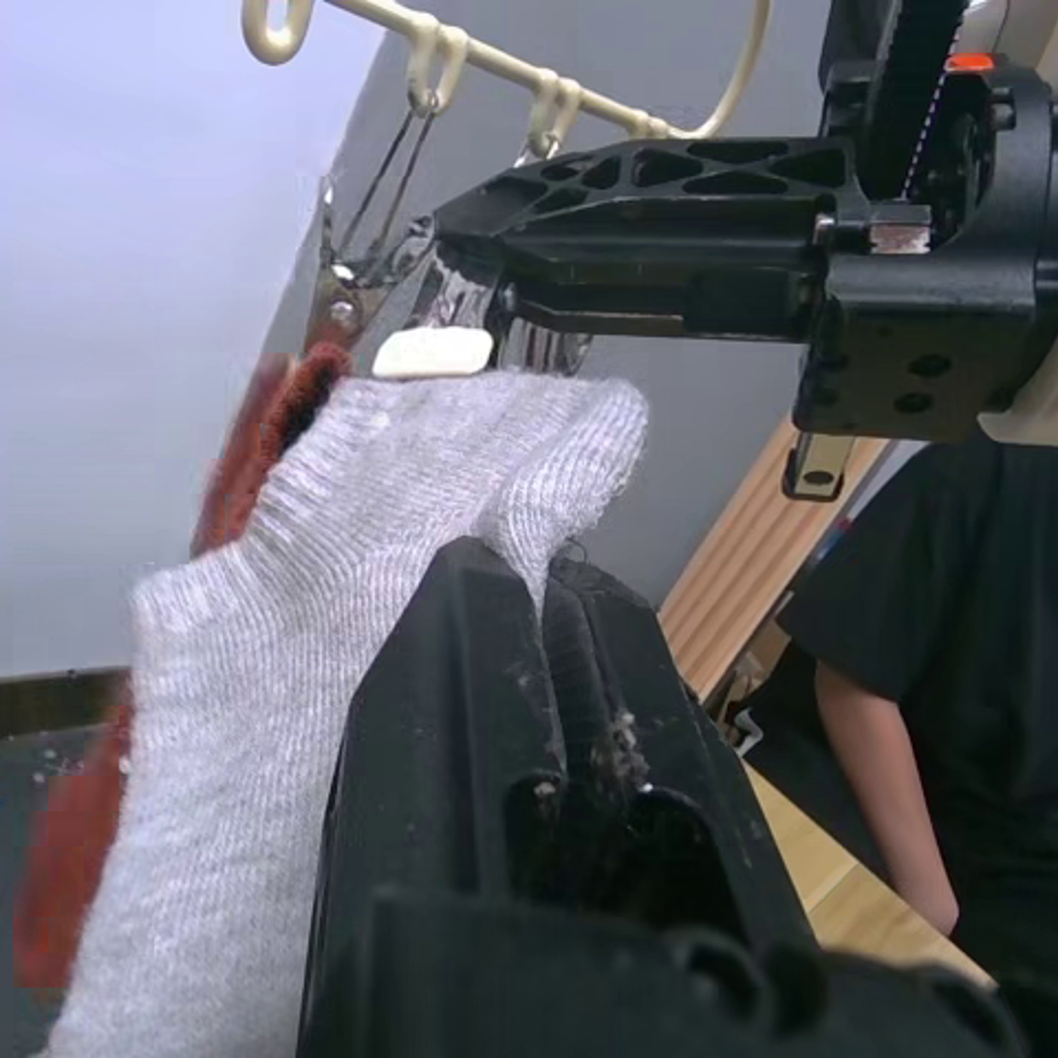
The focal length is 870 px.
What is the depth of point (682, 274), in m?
0.131
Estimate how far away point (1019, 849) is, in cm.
87.5
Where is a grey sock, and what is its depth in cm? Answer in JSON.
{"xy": [263, 633], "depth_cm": 11.2}
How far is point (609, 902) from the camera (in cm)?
6.6
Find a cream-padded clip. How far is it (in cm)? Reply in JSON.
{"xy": [424, 351], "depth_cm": 13.6}
